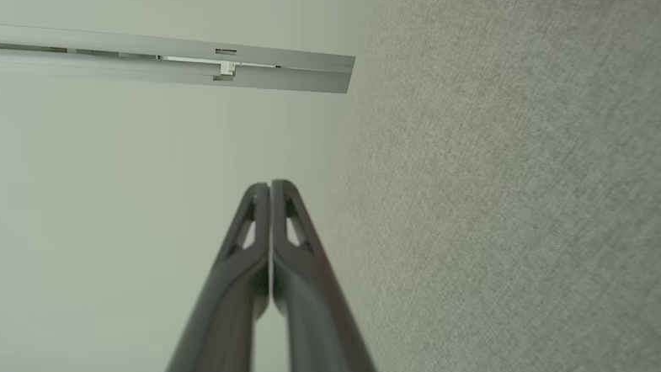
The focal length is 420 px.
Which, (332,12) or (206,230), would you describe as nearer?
(332,12)

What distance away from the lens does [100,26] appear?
60.6 cm

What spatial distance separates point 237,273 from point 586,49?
0.154 m

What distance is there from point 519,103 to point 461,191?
55 mm

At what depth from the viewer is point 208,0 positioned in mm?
622

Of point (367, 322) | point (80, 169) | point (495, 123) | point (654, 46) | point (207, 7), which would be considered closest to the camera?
point (654, 46)

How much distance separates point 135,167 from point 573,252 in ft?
2.536

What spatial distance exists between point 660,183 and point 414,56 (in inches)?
6.58

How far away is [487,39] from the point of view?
213mm

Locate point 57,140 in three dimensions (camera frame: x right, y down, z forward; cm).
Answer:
(-51.1, -8.3, 70.4)

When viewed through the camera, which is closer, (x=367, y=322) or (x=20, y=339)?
(x=367, y=322)

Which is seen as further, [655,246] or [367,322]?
[367,322]

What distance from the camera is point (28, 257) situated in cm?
84.6

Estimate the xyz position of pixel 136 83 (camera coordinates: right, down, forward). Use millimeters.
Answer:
(-338, -180, 677)

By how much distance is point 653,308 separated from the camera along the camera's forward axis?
5.65 inches

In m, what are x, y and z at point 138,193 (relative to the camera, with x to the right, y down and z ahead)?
(-0.395, 0.016, 0.813)

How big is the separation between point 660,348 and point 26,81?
81.6cm

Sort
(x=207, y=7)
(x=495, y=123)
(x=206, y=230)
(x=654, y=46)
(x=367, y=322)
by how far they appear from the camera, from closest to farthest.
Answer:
(x=654, y=46) < (x=495, y=123) < (x=367, y=322) < (x=207, y=7) < (x=206, y=230)

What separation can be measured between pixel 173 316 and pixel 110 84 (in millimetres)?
652

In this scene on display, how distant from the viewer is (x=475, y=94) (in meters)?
0.221

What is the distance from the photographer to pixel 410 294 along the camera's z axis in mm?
276

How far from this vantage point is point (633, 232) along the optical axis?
0.149 meters

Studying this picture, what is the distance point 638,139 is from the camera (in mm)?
147
